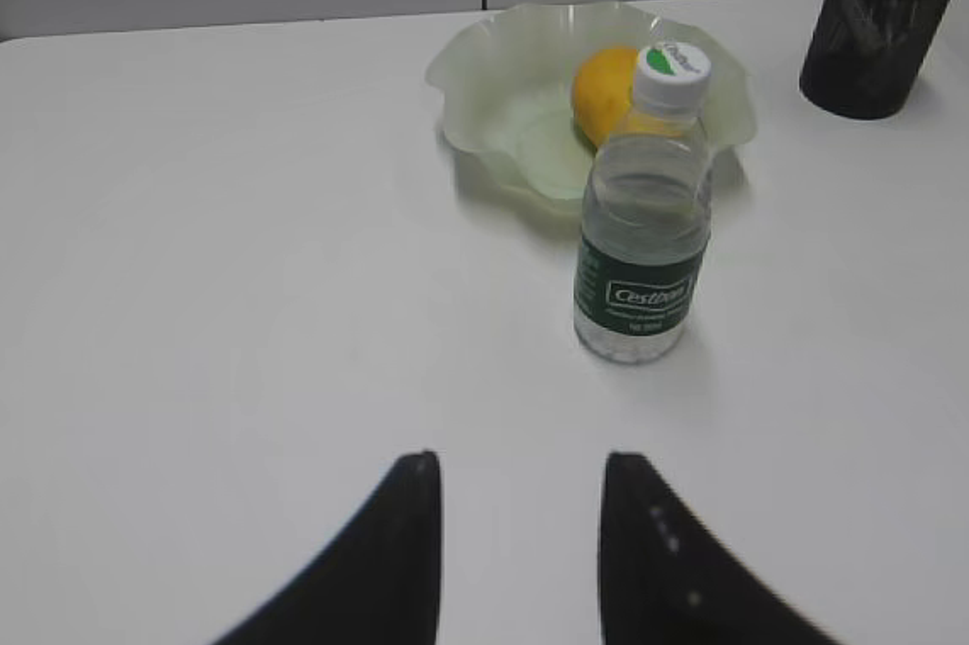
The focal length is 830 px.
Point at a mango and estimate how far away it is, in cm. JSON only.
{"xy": [603, 89], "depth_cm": 54.0}
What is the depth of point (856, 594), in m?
0.364
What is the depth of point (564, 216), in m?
0.528
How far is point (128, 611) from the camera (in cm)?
35.3
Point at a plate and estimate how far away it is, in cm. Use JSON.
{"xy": [501, 102], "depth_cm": 59.3}
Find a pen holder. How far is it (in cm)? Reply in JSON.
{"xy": [874, 24], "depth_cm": 56.2}
